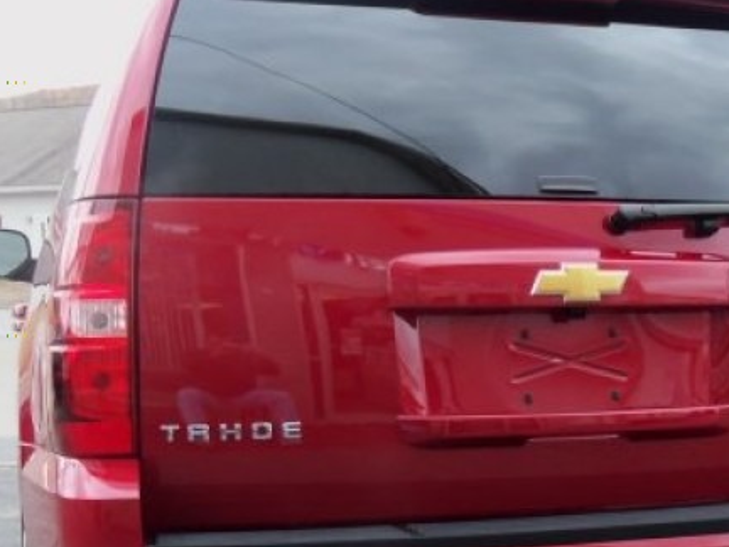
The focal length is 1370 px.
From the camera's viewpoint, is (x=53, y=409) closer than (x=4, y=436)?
Yes

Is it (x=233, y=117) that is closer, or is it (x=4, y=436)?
(x=233, y=117)

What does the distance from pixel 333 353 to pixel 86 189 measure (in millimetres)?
620

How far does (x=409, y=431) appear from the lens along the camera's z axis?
2.71 metres

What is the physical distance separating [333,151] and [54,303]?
0.63 metres

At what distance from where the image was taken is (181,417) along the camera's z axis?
8.79ft

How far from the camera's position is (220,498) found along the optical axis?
2718mm

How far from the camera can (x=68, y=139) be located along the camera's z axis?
168 feet

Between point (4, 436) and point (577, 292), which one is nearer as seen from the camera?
point (577, 292)

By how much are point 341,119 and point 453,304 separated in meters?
0.46

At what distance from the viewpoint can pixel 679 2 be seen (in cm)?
330

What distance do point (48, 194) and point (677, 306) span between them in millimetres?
46830

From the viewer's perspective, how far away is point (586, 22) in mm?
3210

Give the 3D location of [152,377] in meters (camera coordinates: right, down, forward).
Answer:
(-0.40, 0.20, 2.68)

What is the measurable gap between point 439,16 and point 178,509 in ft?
4.00

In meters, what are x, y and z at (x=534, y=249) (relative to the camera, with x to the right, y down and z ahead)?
(0.35, -0.05, 2.79)

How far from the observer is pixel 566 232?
2828 mm

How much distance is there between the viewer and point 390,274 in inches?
107

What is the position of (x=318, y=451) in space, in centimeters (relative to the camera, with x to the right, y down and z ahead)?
(-9, 35, 271)

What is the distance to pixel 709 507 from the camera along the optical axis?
2.93 meters

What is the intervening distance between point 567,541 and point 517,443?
23 centimetres
